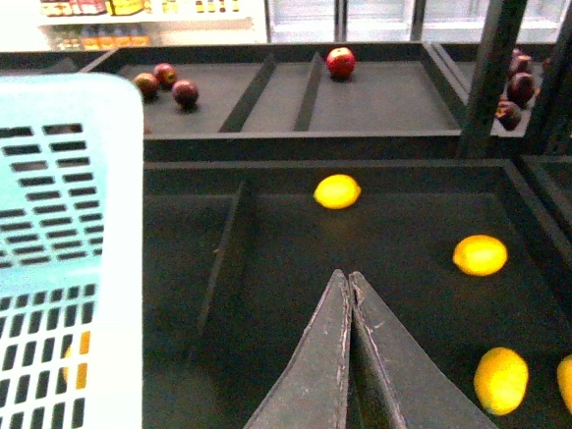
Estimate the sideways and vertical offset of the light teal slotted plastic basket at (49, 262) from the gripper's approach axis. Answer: 250 mm left, then 157 mm down
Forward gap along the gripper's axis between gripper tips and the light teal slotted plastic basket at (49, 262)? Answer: 199 mm
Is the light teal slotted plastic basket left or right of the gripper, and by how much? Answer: 250 mm left
